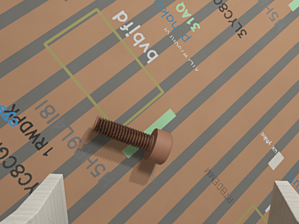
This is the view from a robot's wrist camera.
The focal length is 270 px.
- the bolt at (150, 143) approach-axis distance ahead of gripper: 139 millimeters
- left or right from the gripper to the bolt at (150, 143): left
